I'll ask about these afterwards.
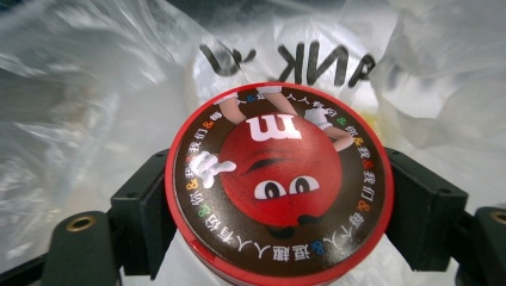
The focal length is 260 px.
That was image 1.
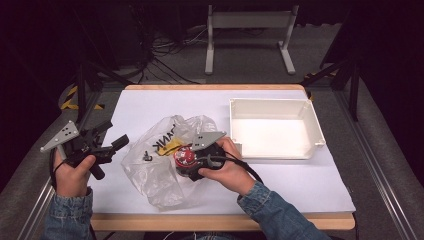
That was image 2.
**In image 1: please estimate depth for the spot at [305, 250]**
I'd say 2.1 inches.

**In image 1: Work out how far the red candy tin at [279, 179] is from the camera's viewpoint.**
Looks like 2.4 inches.

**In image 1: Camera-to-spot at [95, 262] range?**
Somewhere near 1.9 inches.

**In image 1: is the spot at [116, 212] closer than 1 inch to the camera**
no

